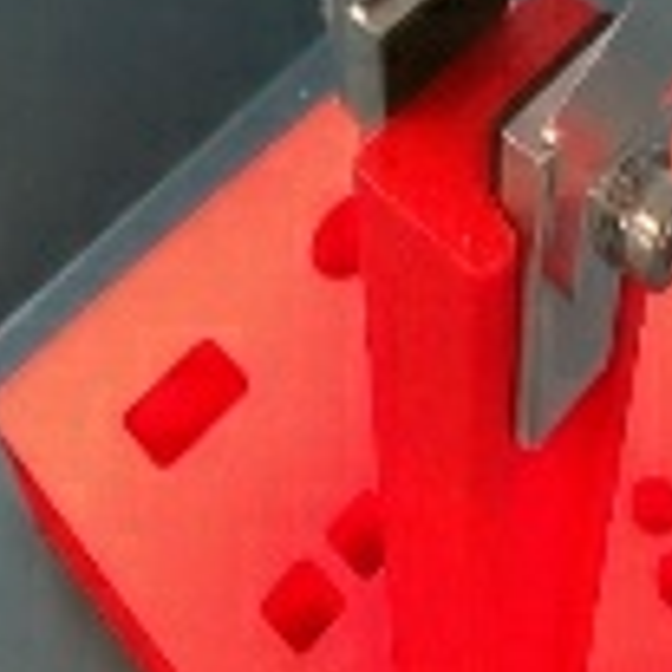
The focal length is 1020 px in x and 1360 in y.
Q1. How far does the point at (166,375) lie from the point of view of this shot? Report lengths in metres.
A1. That's 0.327 m.

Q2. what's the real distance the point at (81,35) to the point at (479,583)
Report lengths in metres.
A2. Somewhere around 0.310 m.

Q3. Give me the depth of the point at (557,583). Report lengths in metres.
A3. 0.176 m from the camera.

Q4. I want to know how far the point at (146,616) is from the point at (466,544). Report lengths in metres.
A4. Roughly 0.154 m in a straight line.

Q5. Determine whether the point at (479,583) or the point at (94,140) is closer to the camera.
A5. The nearer one is the point at (479,583).

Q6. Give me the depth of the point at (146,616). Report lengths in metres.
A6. I'd say 0.281 m.

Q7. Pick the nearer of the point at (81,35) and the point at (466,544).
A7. The point at (466,544) sits closer.

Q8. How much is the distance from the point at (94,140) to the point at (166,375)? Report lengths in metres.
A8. It's about 0.131 m.

